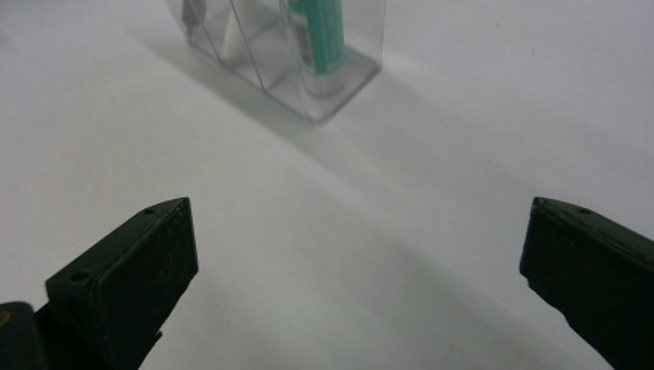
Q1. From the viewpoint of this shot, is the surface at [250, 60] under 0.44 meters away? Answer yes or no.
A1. Yes

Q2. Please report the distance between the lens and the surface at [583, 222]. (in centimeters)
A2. Roughly 7.3 centimeters.

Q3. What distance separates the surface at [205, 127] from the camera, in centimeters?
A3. I'd estimate 19.0 centimeters.

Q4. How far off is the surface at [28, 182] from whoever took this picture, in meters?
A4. Close to 0.184 meters.

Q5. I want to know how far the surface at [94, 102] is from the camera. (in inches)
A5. Depth: 8.2 inches.

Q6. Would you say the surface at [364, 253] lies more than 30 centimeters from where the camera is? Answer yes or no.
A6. No

